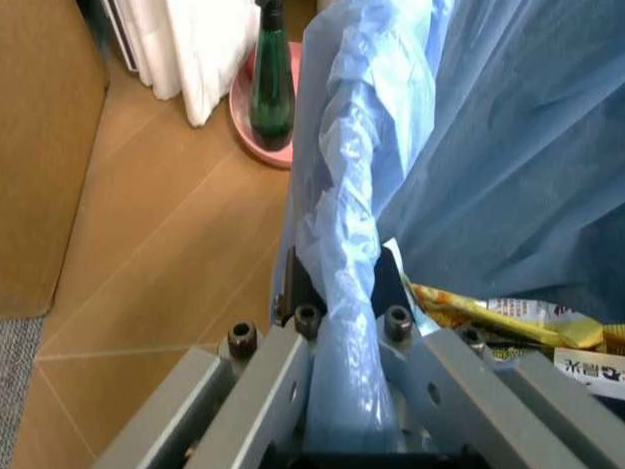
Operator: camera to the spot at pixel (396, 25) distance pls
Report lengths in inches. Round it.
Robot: 4 in
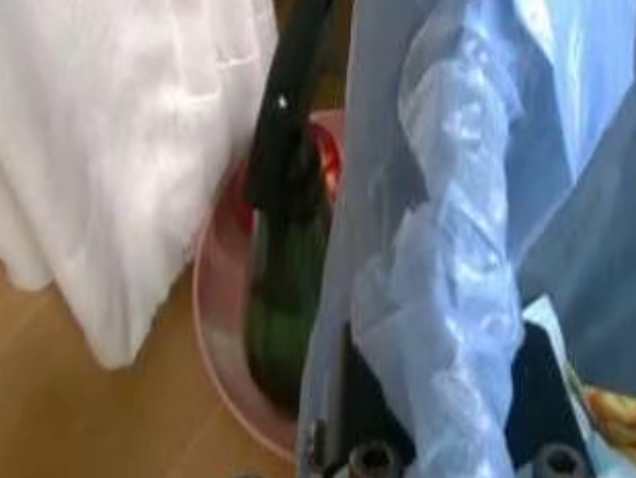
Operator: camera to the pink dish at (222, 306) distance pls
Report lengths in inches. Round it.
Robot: 18 in
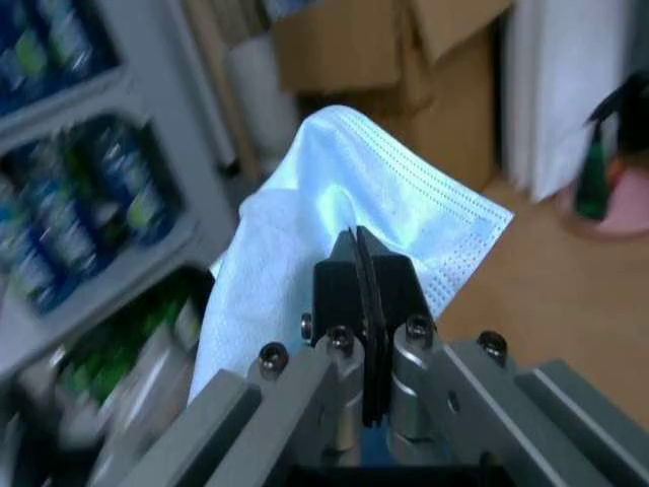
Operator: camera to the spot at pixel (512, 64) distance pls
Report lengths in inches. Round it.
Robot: 35 in
